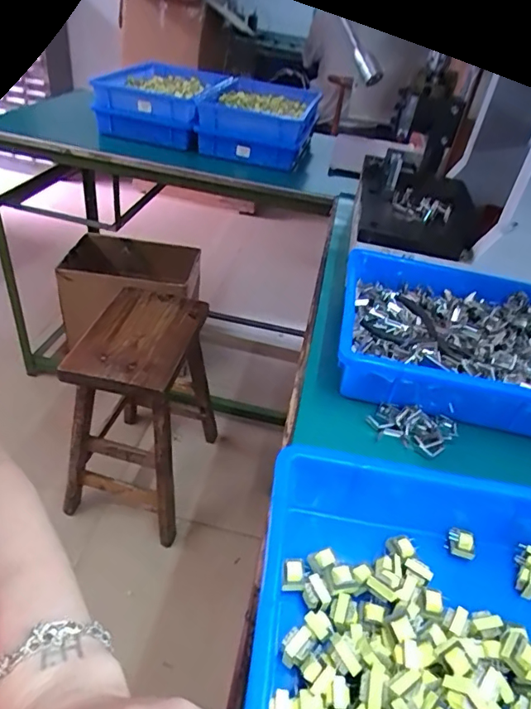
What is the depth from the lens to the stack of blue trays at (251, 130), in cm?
121.9
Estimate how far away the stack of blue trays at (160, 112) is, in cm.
120.6
